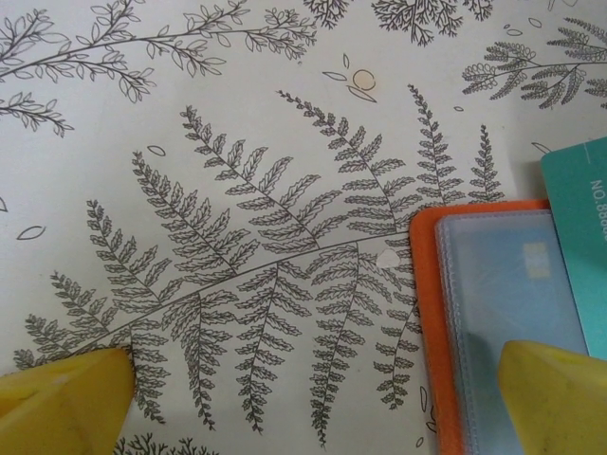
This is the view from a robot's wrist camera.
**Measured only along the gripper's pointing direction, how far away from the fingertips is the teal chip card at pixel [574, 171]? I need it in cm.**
Approx. 3.6 centimetres.

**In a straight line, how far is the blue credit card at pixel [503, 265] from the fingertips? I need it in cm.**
Approx. 6.4 centimetres.

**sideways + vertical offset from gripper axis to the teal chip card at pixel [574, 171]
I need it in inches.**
Right 3.1 inches; up 1.6 inches.

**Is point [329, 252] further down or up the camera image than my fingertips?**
Up.

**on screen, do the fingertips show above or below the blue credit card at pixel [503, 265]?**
Below.

